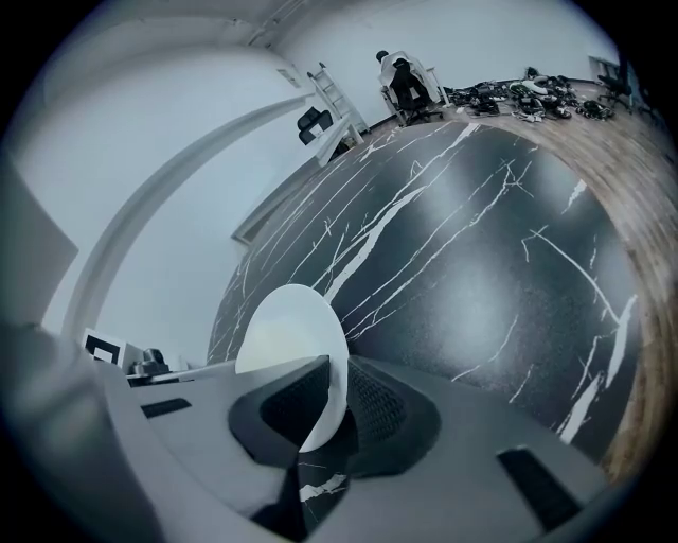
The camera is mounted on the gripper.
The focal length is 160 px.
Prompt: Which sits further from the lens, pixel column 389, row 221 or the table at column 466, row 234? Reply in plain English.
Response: Pixel column 389, row 221, by depth.

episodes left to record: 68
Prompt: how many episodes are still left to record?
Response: 68 episodes

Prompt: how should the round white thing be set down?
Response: lower it slowly and keep it steady until it rests on the surface before opening the fingers.

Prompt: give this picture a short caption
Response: gripper with a white disc at a dark marbled tabletop

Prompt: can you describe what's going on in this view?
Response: a gripper is holding a round white disc, like a plate, over a dark surface with white marble-like veins. behind it is a white-walled room with a wood-look floor, a ladder and an office chair with clothing on it. there's also a messy pile of dark gear on the floor along the far wall.

